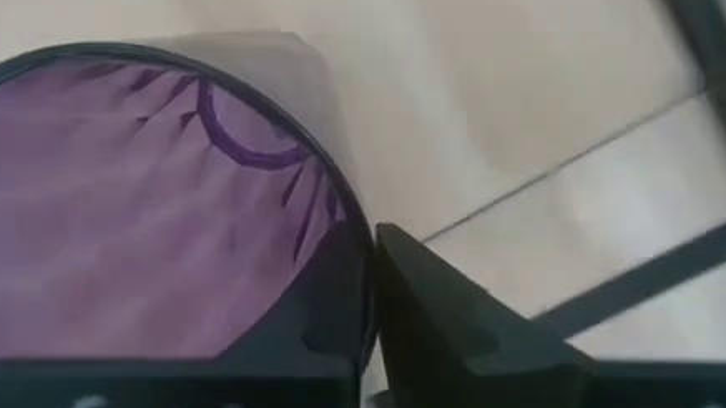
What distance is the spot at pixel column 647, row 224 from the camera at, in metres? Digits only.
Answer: 0.351
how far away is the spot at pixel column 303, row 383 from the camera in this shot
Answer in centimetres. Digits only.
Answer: 3.7
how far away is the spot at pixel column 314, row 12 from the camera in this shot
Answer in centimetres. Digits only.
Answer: 27.7
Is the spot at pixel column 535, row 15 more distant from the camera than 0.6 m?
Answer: No.
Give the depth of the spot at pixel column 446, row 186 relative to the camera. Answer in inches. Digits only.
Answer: 11.8
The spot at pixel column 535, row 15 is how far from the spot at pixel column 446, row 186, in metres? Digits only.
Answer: 0.100
